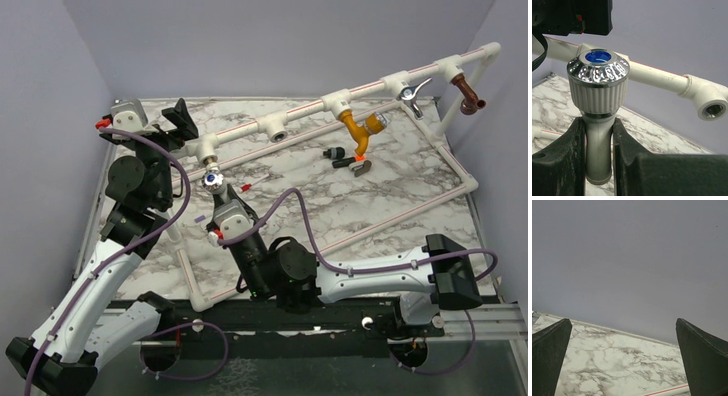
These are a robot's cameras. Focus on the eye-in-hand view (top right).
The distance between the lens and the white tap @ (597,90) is 96 mm.
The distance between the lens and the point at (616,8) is 669 mm.
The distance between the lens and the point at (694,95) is 256 mm.
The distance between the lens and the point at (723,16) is 595 mm.
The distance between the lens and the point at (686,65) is 696 mm.
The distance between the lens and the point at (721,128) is 775 mm.
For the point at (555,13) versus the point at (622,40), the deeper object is the point at (622,40).
